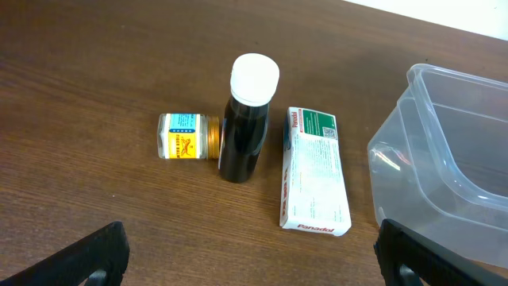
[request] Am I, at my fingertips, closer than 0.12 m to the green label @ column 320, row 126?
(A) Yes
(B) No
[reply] B
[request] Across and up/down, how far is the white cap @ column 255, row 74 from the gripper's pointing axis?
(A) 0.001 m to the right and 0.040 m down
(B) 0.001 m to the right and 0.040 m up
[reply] B
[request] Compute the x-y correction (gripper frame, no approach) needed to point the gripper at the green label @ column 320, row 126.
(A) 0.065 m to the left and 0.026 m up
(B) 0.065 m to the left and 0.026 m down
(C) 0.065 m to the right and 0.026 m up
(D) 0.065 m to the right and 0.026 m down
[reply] D
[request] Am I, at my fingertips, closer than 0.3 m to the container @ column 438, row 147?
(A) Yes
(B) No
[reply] A
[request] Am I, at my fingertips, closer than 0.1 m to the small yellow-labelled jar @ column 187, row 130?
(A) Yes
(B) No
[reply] B
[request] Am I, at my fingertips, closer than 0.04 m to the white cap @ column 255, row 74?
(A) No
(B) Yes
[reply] A
